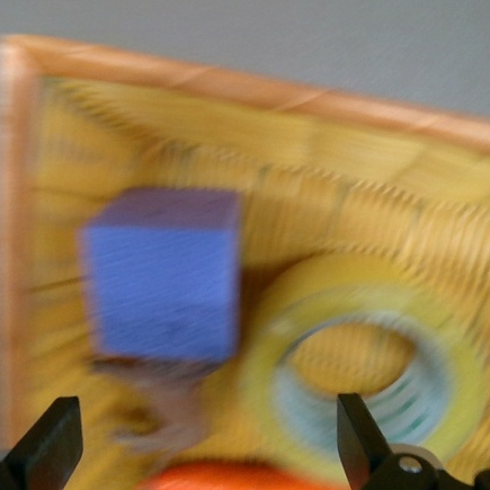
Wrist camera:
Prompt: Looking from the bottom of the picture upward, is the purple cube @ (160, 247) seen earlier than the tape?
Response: No

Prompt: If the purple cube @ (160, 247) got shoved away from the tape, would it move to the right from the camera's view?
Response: No

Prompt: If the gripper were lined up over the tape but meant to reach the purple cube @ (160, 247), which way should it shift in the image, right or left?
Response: Left

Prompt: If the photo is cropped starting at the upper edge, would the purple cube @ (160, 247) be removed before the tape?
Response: Yes

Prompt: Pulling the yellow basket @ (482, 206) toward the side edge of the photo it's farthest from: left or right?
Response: Left

